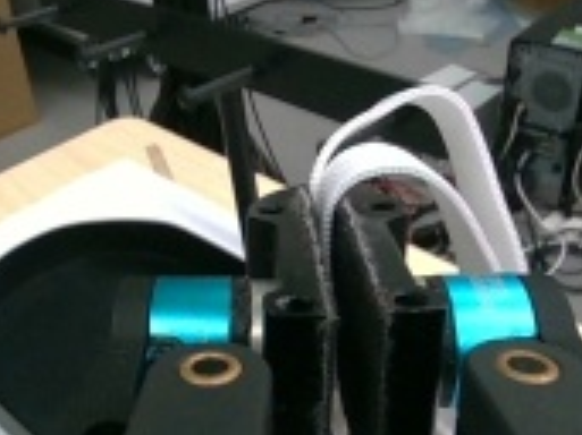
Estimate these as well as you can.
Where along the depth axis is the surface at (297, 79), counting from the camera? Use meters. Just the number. 0.279
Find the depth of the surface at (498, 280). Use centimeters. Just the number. 8.6
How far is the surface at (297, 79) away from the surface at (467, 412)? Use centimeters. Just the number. 22.1
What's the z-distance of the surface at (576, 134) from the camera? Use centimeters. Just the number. 152.5
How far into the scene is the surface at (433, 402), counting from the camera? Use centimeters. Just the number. 8.3
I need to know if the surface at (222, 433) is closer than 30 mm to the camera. No
